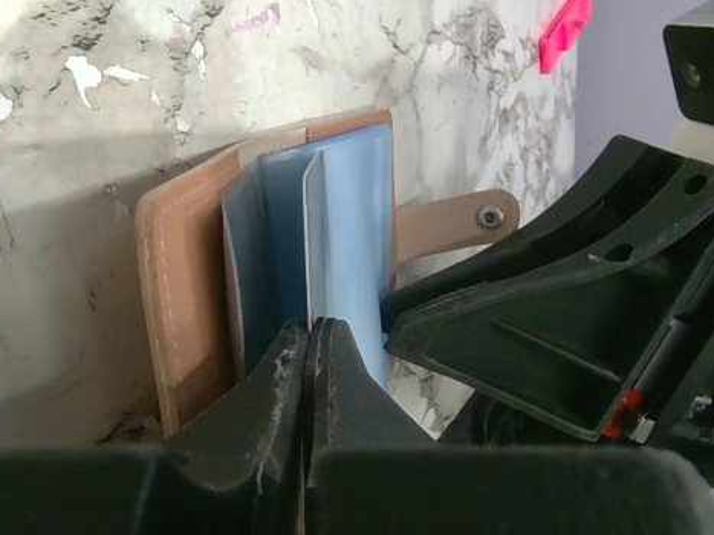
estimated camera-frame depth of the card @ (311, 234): 16.7 cm
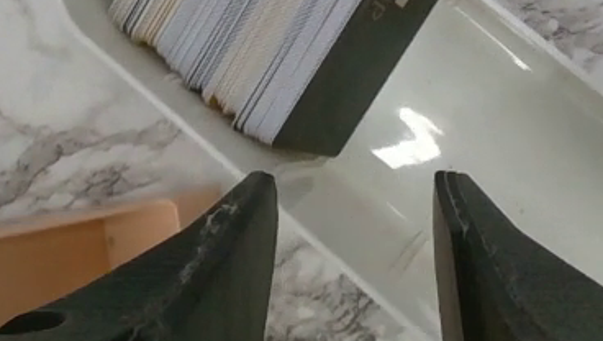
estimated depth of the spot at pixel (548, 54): 27.7 cm
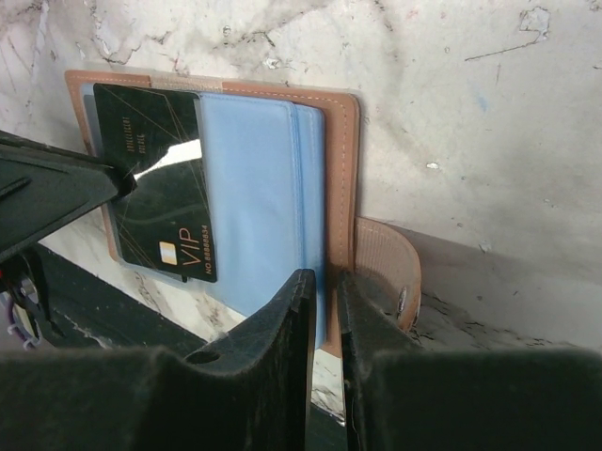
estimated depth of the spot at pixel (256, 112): 14.2 cm
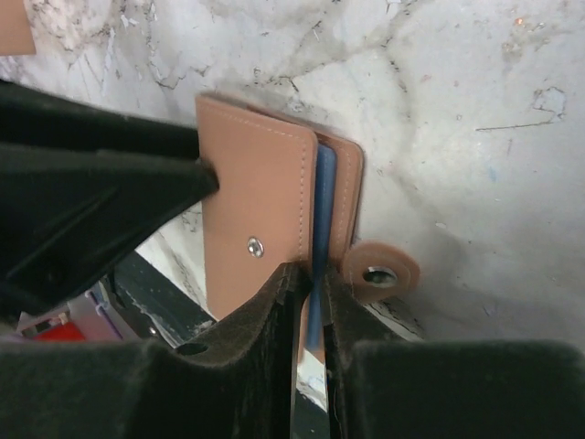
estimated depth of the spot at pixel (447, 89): 9.9 cm
